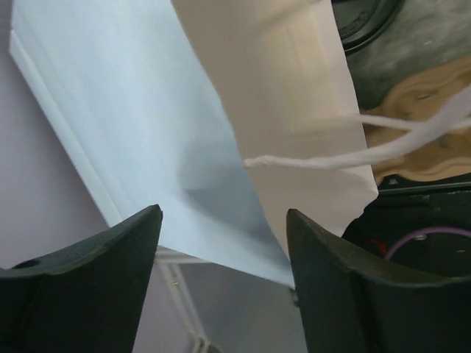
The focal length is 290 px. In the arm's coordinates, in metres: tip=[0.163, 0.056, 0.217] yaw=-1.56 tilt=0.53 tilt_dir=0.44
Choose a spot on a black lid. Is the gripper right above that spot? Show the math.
Black lid: at (362, 20)
Where the gripper would land: (274, 125)
Error right in the image ≈ 0.079 m
Error up in the image ≈ 0.108 m
Image right, in the arm's axes = (cos(yaw), sin(yaw)) = (cos(-1.56), sin(-1.56)) = (0.011, -1.000)
Image up, in the arm's axes = (-sin(yaw), cos(yaw)) = (1.000, 0.011)
Move = error right × image right + error up × image up = 0.079 × (0.011, -1.000) + 0.108 × (1.000, 0.011) = (0.109, -0.078) m
Goal = tip + move = (0.163, 0.056) + (0.109, -0.078) = (0.272, -0.022) m
Length of the move = √(0.109² + (-0.078)²) = 0.134 m
Lined up (within 0.02 m)? 0.134 ≥ 0.02, so no
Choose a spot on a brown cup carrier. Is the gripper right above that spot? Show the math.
Brown cup carrier: at (414, 99)
Where the gripper would land: (274, 125)
Error right in the image ≈ 0.139 m
Error up in the image ≈ 0.035 m
Image right, in the arm's axes = (cos(yaw), sin(yaw)) = (cos(-1.56), sin(-1.56)) = (0.011, -1.000)
Image up, in the arm's axes = (-sin(yaw), cos(yaw)) = (1.000, 0.011)
Move = error right × image right + error up × image up = 0.139 × (0.011, -1.000) + 0.035 × (1.000, 0.011) = (0.037, -0.139) m
Goal = tip + move = (0.163, 0.056) + (0.037, -0.139) = (0.200, -0.083) m
Length of the move = √(0.037² + (-0.139)²) = 0.144 m
Lined up (within 0.02 m)? 0.144 ≥ 0.02, so no
